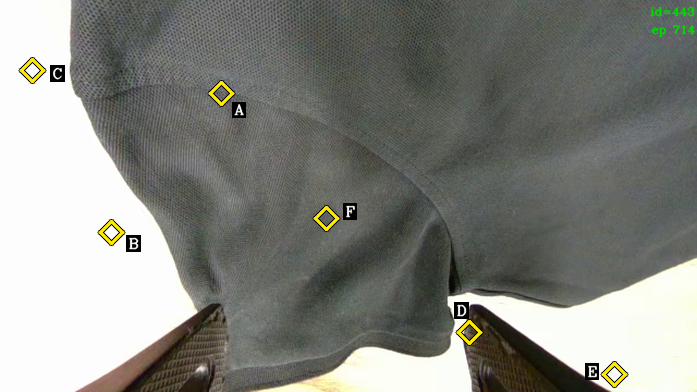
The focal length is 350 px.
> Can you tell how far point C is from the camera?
about 10.9 cm
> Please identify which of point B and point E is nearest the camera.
point B
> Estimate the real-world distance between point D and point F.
about 8.4 cm
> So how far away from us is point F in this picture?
about 16.0 cm
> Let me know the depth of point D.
about 9.2 cm
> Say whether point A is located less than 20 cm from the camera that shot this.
yes
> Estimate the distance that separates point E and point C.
about 43.2 cm
